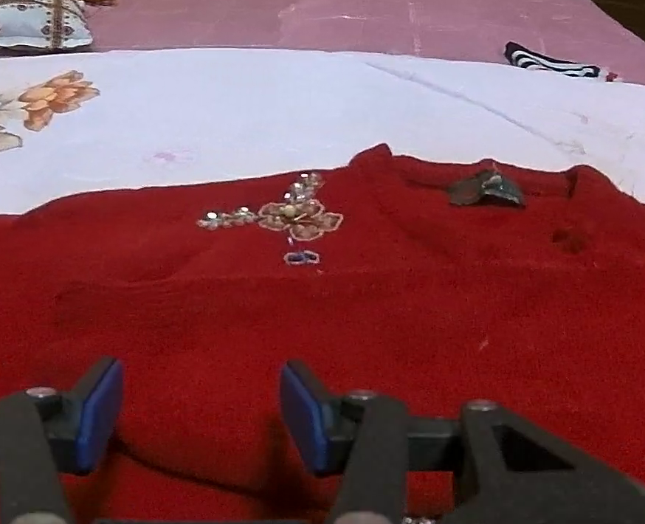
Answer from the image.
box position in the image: No box in this image
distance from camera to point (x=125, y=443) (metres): 0.145
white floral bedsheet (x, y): (x=145, y=109)
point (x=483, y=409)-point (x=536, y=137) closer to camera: point (x=483, y=409)
